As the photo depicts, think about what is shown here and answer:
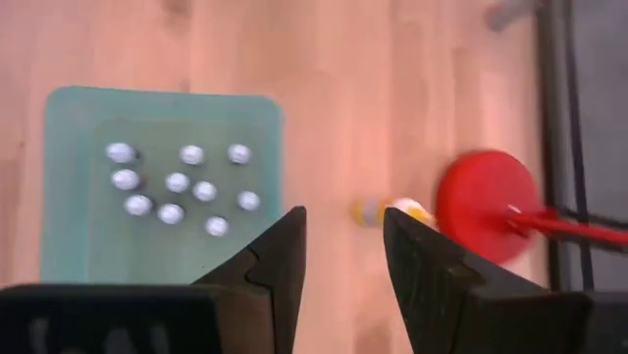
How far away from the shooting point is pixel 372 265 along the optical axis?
1.235 feet

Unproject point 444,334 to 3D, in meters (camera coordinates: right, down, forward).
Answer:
(0.027, 0.033, 0.066)

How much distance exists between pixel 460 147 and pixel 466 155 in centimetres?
1.5

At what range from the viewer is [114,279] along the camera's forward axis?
0.304m

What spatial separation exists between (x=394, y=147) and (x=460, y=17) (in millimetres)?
219

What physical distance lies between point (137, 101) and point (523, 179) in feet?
1.547

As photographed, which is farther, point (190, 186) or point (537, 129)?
point (537, 129)

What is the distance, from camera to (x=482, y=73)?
44.5cm

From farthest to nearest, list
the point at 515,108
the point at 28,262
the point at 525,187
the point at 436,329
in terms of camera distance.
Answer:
the point at 515,108
the point at 525,187
the point at 28,262
the point at 436,329

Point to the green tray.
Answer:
(68, 245)

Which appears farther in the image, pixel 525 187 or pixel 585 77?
pixel 585 77

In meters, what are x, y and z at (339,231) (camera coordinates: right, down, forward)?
(0.030, 0.063, 0.369)

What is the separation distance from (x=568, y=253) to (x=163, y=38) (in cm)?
57.4

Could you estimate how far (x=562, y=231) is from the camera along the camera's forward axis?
0.329 metres

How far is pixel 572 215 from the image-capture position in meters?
0.337

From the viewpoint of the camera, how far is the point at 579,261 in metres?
0.432

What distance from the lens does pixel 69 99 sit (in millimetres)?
307

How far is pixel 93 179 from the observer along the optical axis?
30.6cm
